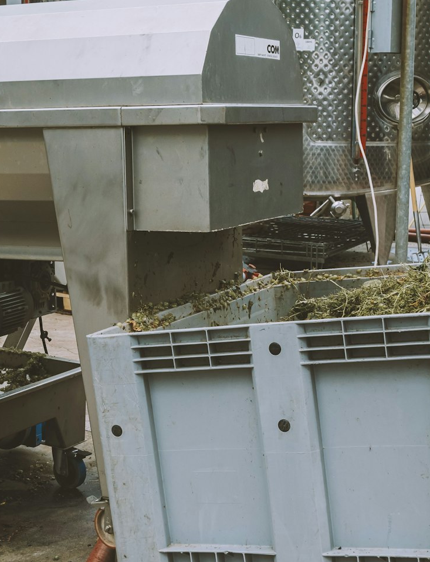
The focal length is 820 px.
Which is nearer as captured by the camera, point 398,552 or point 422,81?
point 398,552

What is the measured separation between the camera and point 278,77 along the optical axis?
86.6 inches

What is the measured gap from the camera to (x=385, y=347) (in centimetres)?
154

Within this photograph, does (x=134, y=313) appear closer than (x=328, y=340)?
No

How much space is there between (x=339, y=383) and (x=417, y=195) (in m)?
5.41

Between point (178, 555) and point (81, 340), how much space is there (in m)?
0.63

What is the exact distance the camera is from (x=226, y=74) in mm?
1943

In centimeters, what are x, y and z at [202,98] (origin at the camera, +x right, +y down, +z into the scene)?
(-3, -41, 186)

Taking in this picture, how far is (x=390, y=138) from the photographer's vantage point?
414cm

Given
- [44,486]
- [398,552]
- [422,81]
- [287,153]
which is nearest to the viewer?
[398,552]

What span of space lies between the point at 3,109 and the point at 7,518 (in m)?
1.27

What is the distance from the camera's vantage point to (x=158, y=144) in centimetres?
192

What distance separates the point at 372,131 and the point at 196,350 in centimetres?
269

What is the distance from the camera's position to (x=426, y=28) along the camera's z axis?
13.9 feet

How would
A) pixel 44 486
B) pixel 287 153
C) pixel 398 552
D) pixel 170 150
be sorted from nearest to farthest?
pixel 398 552 → pixel 170 150 → pixel 287 153 → pixel 44 486

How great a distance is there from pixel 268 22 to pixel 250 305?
0.74 meters

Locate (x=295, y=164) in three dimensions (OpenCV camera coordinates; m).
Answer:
(0.23, -0.33, 2.33)

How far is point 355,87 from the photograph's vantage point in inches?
157

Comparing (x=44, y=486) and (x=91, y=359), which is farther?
(x=44, y=486)

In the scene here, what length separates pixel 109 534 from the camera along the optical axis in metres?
2.07

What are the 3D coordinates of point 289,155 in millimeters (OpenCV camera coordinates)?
(207, -348, 2293)

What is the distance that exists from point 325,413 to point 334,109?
2.67 meters

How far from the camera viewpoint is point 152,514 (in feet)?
5.78
